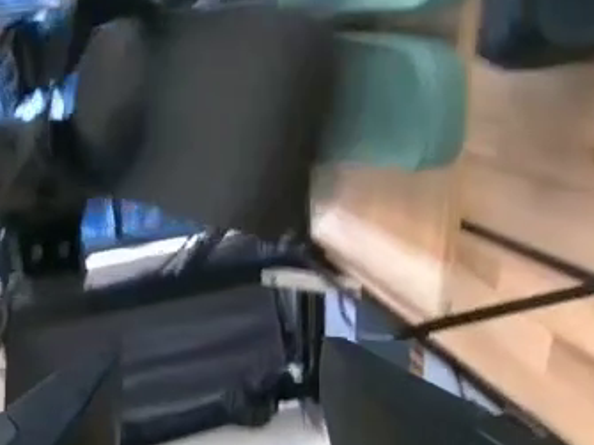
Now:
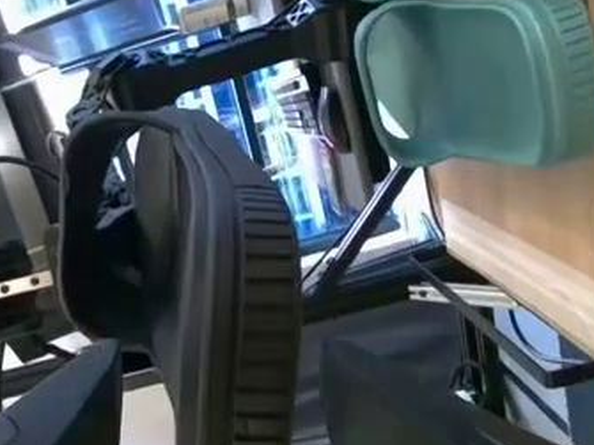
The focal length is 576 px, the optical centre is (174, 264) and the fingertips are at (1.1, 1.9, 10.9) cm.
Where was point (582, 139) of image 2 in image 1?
[446, 152]
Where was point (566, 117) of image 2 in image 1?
[441, 134]
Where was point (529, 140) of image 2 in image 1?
[415, 145]
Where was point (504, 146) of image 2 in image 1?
[395, 147]
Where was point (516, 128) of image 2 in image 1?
[406, 135]
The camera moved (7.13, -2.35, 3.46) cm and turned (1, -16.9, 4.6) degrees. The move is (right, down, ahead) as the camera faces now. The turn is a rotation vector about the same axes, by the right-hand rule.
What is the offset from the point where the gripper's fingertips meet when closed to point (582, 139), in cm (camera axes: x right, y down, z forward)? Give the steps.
Match in image 1: (446, 152)
Lens distortion: small
With the camera's turn undone = (446, 152) rotated by (-1, 16.9, -4.6) degrees = (681, 106)
Shift in x = 681 - 582 = 99 px
Pixels from centre = 681 - 174 = 507 px
Depth = (focal length * move right - pixels from centre * move ahead) / shift = (576 * 7.13 - 507 * 3.46) / 99 = (4106.88 - 1754.22) / 99 = 2352.66 / 99 = 23.8 cm
Right of the camera ~ 17.1 cm
Down from the camera ~ -5.2 cm
From the fingertips = (right, down, depth) - fingertips = (17.1, -5.2, 23.8) - (1.1, 1.9, 10.9) = (16.0, -7.1, 12.9) cm
Between the fingers? no
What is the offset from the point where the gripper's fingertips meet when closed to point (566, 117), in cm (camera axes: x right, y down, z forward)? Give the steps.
Match in image 1: (441, 134)
Lens distortion: small
With the camera's turn undone = (441, 134) rotated by (-1, 16.9, -4.6) degrees = (671, 85)
Shift in x = 671 - 566 = 105 px
Pixels from centre = 671 - 174 = 497 px
Depth = (focal length * move right - pixels from centre * move ahead) / shift = (576 * 7.13 - 497 * 3.46) / 105 = (4106.88 - 1719.62) / 105 = 2387.26 / 105 = 22.7 cm
Right of the camera ~ 15.6 cm
Down from the camera ~ -5.9 cm
From the fingertips = (right, down, depth) - fingertips = (15.6, -5.9, 22.7) - (1.1, 1.9, 10.9) = (14.5, -7.8, 11.8) cm
Between the fingers? no
